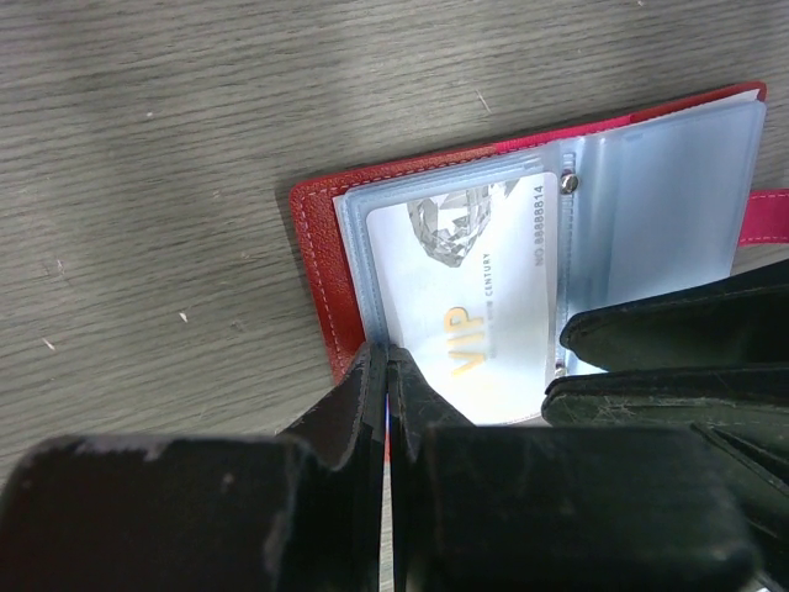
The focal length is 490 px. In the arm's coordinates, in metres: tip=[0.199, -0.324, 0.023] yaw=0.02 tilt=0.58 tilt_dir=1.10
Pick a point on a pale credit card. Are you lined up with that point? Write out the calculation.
Pale credit card: at (464, 258)
Spot straight below the gripper: (376, 344)
Offset right in the picture ≈ 0.025 m
Offset up in the picture ≈ 0.030 m
Picture right, in the arm's axes = (cos(yaw), sin(yaw)) = (cos(0.02), sin(0.02)) = (1.000, 0.020)
Picture up, in the arm's axes = (-sin(yaw), cos(yaw)) = (-0.020, 1.000)
Move = offset right · picture right + offset up · picture up = 0.025 · (1.000, 0.020) + 0.030 · (-0.020, 1.000) = (0.024, 0.030) m
Target = tip + move = (0.199, -0.324) + (0.024, 0.030) = (0.223, -0.294) m
Length of the move = √(0.024² + 0.030²) = 0.038 m
Lined up (within 0.02 m)? 0.038 ≥ 0.02, so no
